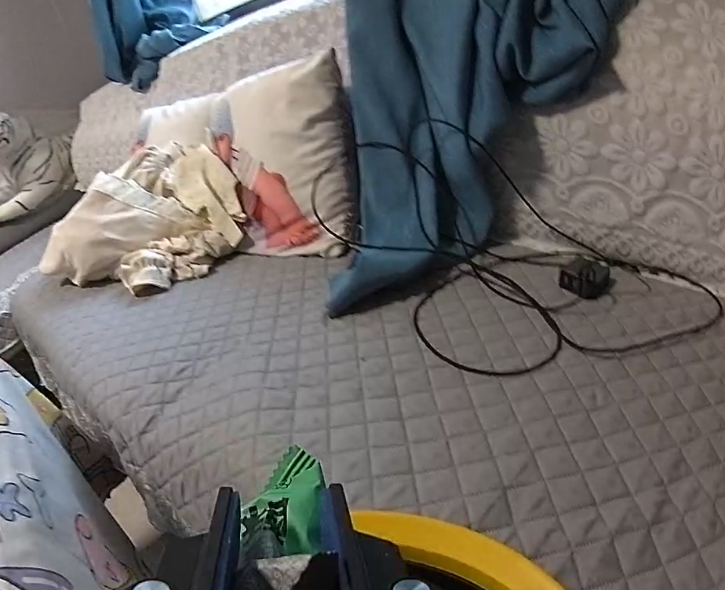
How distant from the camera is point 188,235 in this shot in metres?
0.908

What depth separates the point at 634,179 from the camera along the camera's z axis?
0.606 metres

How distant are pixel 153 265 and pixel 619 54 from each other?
34.34 inches

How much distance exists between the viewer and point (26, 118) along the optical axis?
1715 millimetres

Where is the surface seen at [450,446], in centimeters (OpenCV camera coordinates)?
(8.3, 13.3, 41.8)

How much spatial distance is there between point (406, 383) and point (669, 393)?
293mm

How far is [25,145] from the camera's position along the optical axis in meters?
1.707

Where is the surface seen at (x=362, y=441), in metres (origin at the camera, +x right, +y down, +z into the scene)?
(0.001, 0.136, 0.437)

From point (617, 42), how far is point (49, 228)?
80.48 inches

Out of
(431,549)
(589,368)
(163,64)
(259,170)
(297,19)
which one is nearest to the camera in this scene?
(431,549)

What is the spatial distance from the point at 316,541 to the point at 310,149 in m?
0.783

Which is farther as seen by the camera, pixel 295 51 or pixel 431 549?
pixel 295 51

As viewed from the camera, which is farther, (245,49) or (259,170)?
(245,49)

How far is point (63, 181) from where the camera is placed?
1.847 metres

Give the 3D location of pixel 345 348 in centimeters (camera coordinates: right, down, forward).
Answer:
(-2.0, 6.4, 58.2)

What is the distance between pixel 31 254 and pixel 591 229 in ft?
5.629

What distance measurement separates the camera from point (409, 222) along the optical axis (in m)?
0.759

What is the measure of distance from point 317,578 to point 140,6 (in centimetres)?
198.2

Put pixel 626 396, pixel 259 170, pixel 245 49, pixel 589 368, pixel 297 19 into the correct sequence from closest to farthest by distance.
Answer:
1. pixel 626 396
2. pixel 589 368
3. pixel 259 170
4. pixel 297 19
5. pixel 245 49

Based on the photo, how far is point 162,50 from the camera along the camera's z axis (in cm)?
138.3

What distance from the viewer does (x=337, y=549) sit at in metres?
0.094

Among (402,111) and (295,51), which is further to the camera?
(295,51)

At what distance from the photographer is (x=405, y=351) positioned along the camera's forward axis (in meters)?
0.557
